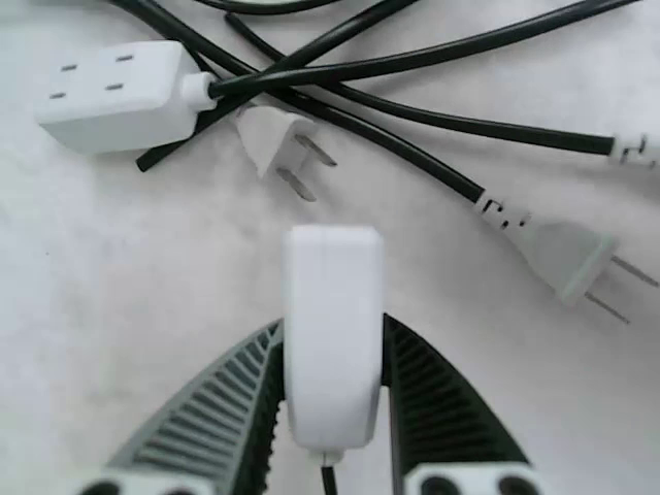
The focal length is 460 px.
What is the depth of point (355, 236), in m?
0.102
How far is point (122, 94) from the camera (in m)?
0.147
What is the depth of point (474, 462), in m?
0.077
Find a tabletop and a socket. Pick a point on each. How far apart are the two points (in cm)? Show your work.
Tabletop: at (125, 310), depth: about 18.1 cm
Socket: at (114, 93), depth: about 14.8 cm
Difference in the image plane: about 7.4 cm
Depth difference = 18.1 - 14.8 = 3.3 cm
Distance = sqrt(difference in the image plane^2 + depth difference^2) = sqrt(7.4^2 + 3.3^2) = 8.1 cm
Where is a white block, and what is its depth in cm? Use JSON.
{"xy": [332, 272], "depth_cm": 10.2}
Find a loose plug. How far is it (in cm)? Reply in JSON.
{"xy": [270, 139], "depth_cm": 15.6}
